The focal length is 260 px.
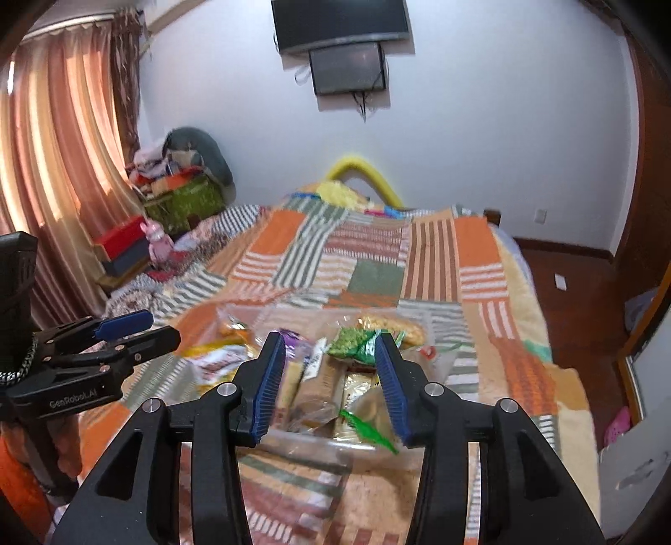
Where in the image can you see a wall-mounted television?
[339, 21]

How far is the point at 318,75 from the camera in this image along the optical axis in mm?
1086

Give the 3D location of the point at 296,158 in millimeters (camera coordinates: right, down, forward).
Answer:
(-202, -759, 1513)

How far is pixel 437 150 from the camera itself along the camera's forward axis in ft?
4.125

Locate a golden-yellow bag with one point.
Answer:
(394, 327)

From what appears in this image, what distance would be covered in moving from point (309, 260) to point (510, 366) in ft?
1.561

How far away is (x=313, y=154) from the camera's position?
146.9 cm

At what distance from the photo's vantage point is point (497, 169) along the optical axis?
1.196 metres

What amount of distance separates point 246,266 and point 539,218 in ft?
5.804

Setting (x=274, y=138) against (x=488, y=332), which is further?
(x=274, y=138)

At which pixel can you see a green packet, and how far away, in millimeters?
(357, 345), 220 millimeters

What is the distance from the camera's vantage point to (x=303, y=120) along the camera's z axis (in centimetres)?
134.7

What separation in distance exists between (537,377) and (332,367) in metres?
0.243

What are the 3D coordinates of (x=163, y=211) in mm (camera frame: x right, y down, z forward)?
(-1095, -448, 1432)

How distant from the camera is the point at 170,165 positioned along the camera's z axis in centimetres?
142.5

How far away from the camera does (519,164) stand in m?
1.121

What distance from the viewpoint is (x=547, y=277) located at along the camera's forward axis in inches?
45.23

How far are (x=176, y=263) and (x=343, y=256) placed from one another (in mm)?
760

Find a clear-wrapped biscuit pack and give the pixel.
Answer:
[318, 394]

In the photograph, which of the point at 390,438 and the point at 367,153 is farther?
the point at 367,153

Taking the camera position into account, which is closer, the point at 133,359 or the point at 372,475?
the point at 133,359

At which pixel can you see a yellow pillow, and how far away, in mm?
[340,195], 840 mm
